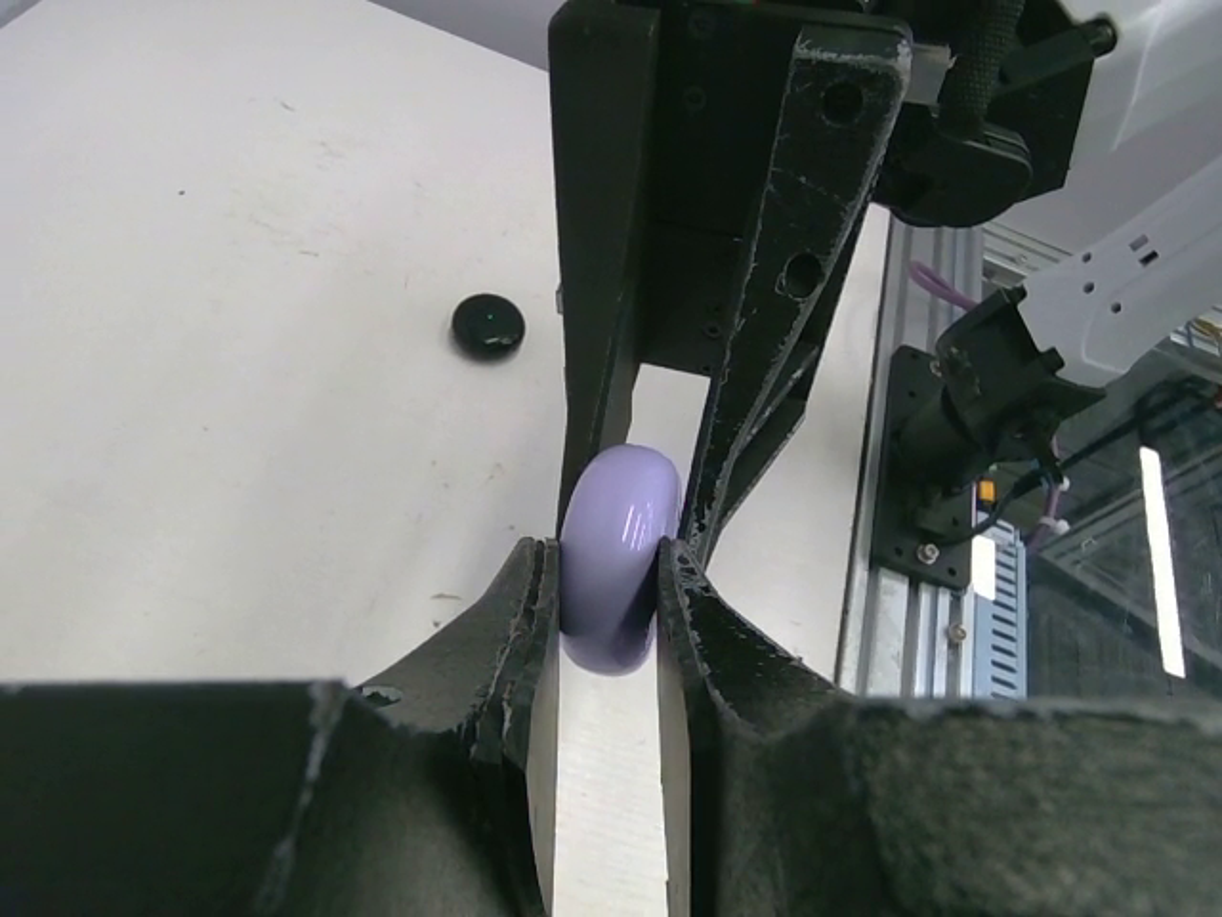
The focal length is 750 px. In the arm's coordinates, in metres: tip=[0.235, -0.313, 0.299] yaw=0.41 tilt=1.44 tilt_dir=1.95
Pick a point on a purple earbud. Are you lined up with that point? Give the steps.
Purple earbud: pixel (625, 501)
Spot straight below the gripper: (612, 556)
Error right in the picture ≈ 0.001 m
Error up in the picture ≈ 0.006 m
Picture right, in the arm's axes = (cos(yaw), sin(yaw)) = (cos(0.41), sin(0.41)) = (0.917, 0.399)
Picture up, in the arm's axes = (-sin(yaw), cos(yaw)) = (-0.399, 0.917)
Move = error right · picture right + error up · picture up = 0.001 · (0.917, 0.399) + 0.006 · (-0.399, 0.917) = (-0.001, 0.006) m
Target = tip + move = (0.235, -0.313) + (-0.001, 0.006) = (0.234, -0.307) m
Distance to move = √((-0.001)² + 0.006²) = 0.006 m
Lined up (within 0.02 m)? 0.006 < 0.02, so yes
